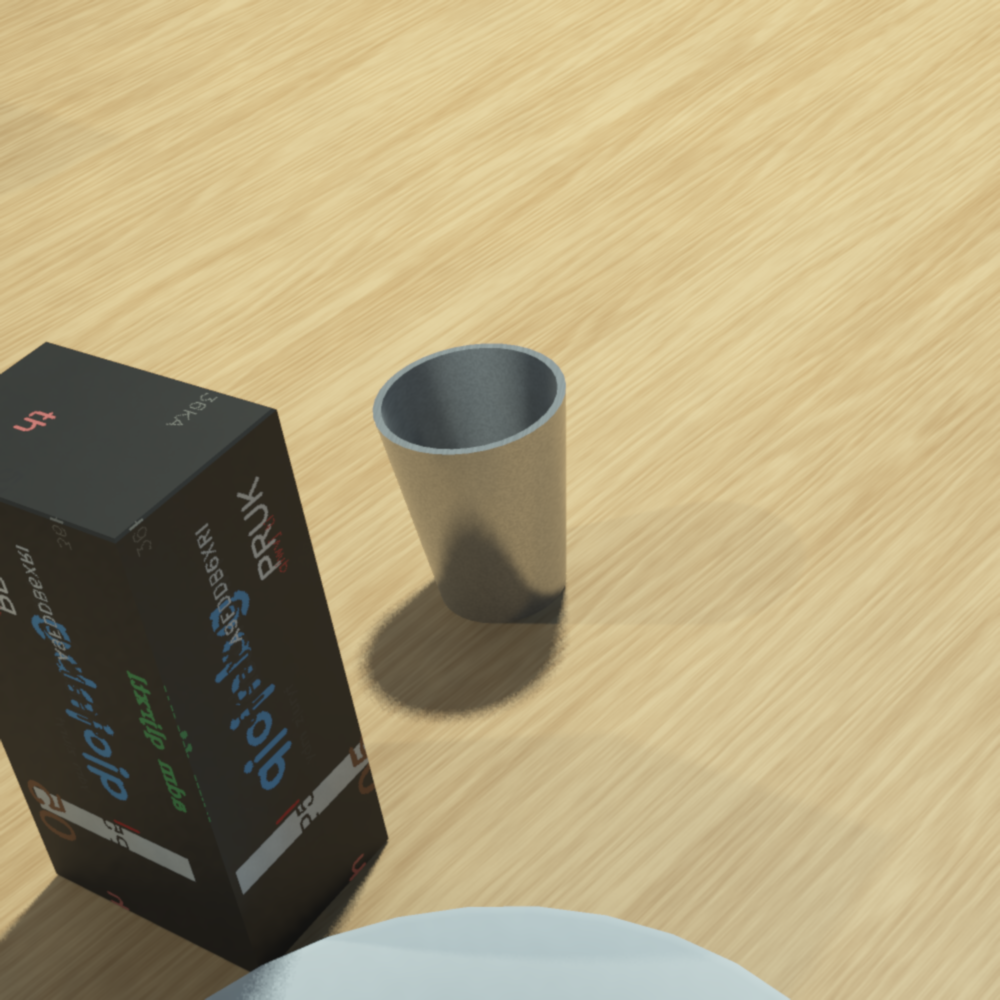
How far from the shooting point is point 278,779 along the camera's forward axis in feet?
1.842

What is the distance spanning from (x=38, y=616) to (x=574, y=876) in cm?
18.7

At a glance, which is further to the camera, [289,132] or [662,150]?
[289,132]

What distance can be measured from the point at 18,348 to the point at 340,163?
0.212 m

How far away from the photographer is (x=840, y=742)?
626 mm

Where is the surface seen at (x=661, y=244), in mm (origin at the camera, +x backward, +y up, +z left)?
(-904, 122, -77)

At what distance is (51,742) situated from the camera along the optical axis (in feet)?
1.874

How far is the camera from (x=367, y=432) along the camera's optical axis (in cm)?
81.3

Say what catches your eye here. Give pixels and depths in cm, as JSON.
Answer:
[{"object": "cup", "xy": [489, 490], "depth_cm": 65.4}]

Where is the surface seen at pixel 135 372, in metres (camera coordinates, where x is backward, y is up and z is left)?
(-0.544, 0.036, 0.104)

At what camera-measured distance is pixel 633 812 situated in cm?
61.4

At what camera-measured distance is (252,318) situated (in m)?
0.905

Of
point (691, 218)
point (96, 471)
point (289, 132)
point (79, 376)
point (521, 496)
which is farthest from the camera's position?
point (289, 132)

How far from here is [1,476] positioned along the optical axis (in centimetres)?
51.0

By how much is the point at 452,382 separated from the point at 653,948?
0.785 ft

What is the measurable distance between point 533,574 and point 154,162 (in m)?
0.476

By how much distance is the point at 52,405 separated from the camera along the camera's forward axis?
21.10 inches

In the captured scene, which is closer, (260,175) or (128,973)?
(128,973)
